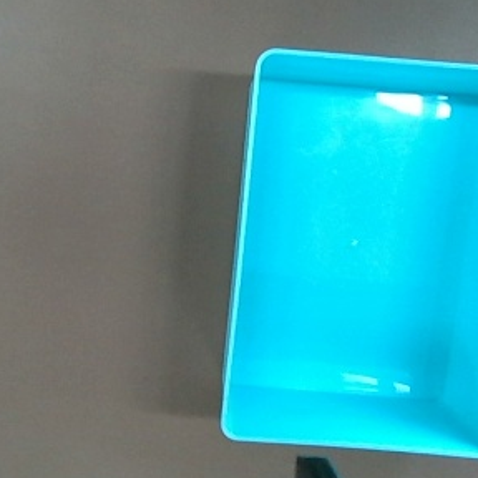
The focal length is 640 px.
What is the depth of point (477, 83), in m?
0.537
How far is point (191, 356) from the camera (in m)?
0.634
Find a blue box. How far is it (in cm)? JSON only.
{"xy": [395, 175], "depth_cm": 60.4}
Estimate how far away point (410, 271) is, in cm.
61.7
